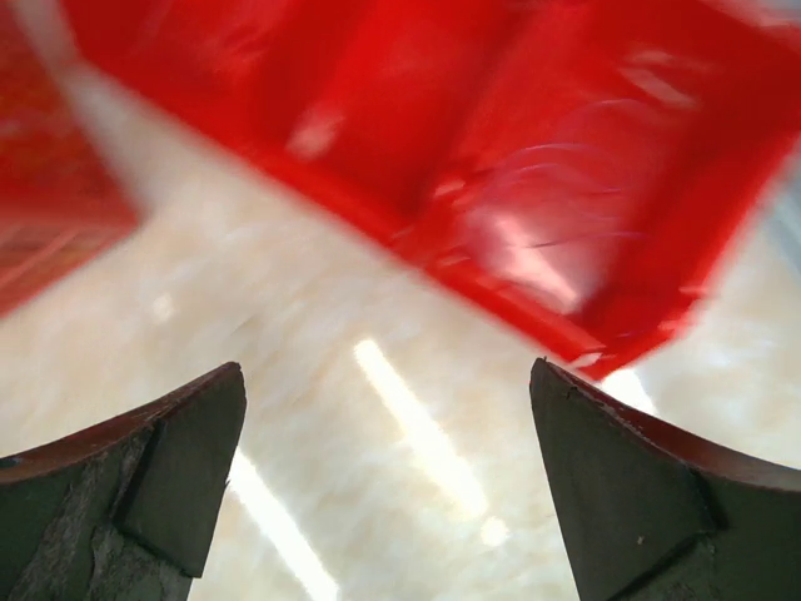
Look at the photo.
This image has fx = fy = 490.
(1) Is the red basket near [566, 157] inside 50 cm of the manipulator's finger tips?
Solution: Yes
